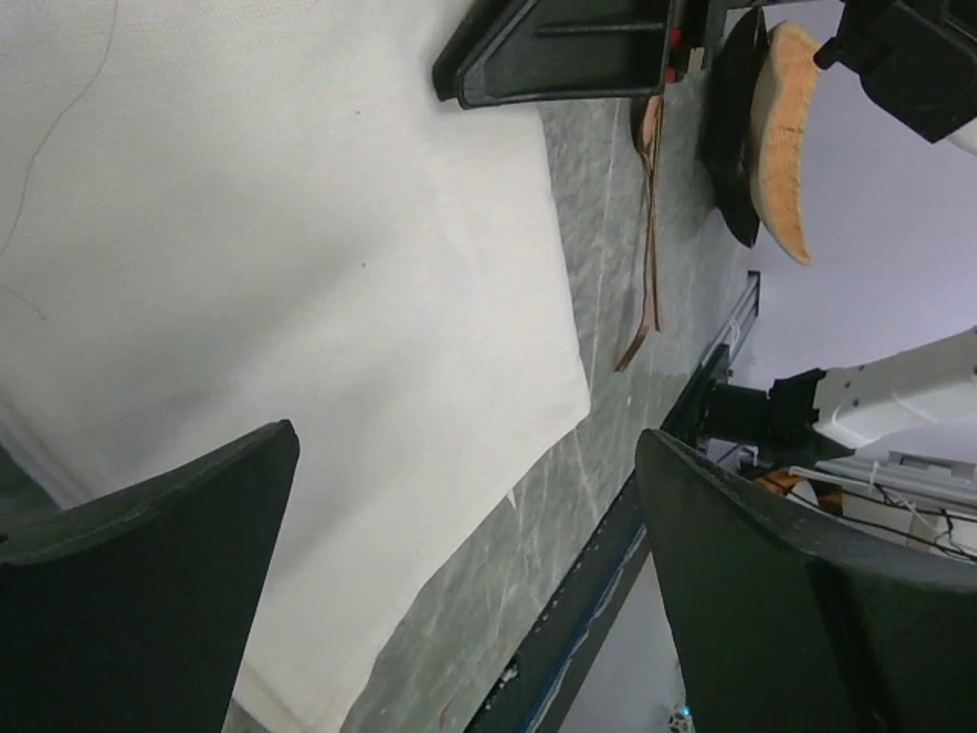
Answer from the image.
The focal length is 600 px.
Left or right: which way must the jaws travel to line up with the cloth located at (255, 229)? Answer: left
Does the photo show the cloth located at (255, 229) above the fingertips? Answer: yes
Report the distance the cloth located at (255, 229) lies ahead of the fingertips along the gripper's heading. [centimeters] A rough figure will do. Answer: 7 centimetres
